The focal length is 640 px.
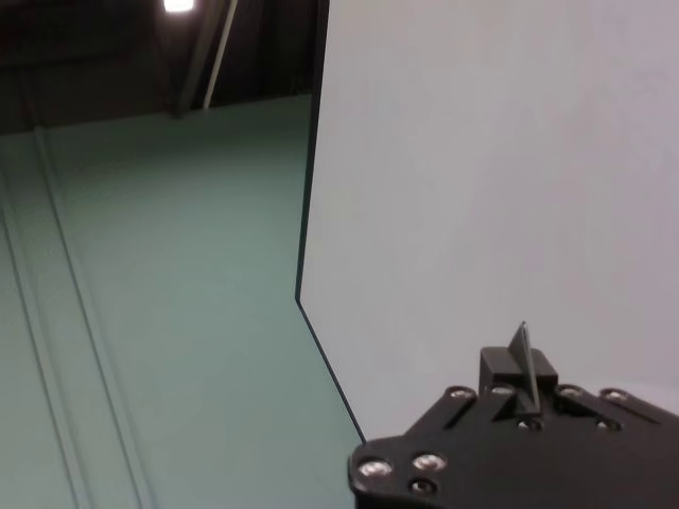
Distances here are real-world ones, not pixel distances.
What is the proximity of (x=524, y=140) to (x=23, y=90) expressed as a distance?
1994mm

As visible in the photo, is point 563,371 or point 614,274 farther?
point 563,371

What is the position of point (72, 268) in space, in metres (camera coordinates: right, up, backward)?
(-0.735, -0.014, -1.721)

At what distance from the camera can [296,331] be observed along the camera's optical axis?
5.667 ft

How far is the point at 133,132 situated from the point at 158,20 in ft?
1.174

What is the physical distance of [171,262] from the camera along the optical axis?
1.784 metres

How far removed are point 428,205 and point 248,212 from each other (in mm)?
1466

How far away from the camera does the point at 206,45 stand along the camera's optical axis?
6.713 feet

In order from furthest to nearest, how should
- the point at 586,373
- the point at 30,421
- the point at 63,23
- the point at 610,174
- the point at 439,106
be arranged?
the point at 63,23, the point at 30,421, the point at 439,106, the point at 586,373, the point at 610,174

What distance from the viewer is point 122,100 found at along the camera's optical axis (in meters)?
2.078

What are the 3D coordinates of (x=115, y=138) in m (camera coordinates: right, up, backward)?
(-0.721, 0.385, -1.992)

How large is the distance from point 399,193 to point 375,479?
0.441 metres

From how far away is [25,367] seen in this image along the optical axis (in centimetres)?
156.1

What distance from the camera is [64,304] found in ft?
5.459

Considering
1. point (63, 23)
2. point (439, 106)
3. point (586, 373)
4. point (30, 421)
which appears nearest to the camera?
point (586, 373)

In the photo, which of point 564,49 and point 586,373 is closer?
point 564,49

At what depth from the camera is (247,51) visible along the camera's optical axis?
218.1cm

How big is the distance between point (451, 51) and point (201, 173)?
165.6cm

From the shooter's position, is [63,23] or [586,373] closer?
[586,373]

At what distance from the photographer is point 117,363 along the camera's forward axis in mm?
1608

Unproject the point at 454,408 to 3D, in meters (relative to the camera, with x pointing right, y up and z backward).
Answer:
(0.026, -0.036, -0.157)

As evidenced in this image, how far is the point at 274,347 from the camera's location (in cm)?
169.1

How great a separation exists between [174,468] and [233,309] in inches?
17.05
